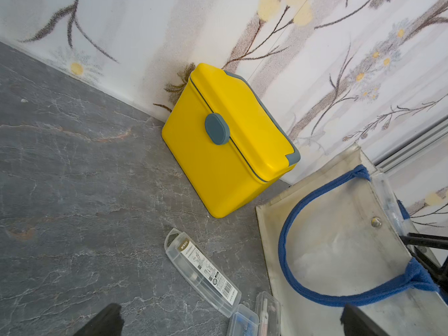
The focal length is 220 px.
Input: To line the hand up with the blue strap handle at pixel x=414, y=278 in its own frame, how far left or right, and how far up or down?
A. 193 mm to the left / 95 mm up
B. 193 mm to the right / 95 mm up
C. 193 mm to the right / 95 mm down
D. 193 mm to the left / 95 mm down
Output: C
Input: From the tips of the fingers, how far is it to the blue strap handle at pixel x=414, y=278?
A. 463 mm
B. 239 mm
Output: B
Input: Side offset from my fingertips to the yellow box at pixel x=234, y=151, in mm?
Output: 4 mm to the right.
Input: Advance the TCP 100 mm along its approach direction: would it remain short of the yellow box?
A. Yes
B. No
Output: A
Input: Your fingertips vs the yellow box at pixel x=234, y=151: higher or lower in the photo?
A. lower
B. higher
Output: A
